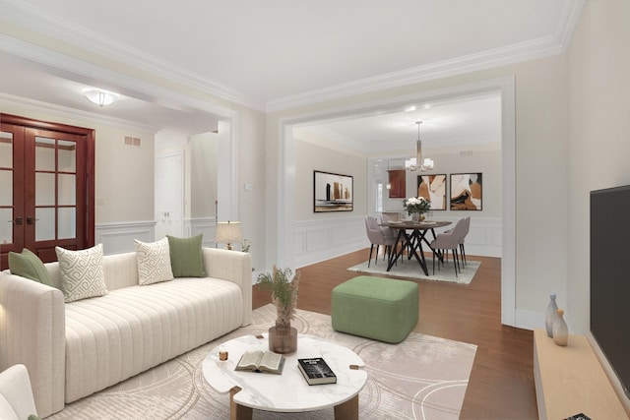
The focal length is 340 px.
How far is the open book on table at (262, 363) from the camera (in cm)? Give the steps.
Edge pixels: (239, 359), (284, 363)
Actual size ≈ 24.3 cm
Size in pixels = √((284 - 239)² + (363 - 359)²) = 45 px
Distance = focal length × actual size / size in pixels = 340 × 24.3 / 45 = 183.6 cm
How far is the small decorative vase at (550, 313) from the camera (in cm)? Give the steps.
Edge pixels: (555, 294), (547, 335)
Actual size ≈ 26.0 cm
Size in pixels = √((555 - 547)² + (335 - 294)²) = 42 px
Distance = focal length × actual size / size in pixels = 340 × 26.0 / 42 = 210.5 cm
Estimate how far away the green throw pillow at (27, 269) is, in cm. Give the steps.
Edge pixels: (7, 263), (50, 277)
Actual size ≈ 30.6 cm
Size in pixels = √((50 - 7)² + (277 - 263)²) = 45 px
Distance = focal length × actual size / size in pixels = 340 × 30.6 / 45 = 231.2 cm
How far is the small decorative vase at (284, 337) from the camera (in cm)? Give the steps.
Edge pixels: (282, 323), (282, 354)
Actual size ≈ 17.9 cm
Size in pixels = 354 - 323 = 31 px
Distance = focal length × actual size / size in pixels = 340 × 17.9 / 31 = 196.3 cm
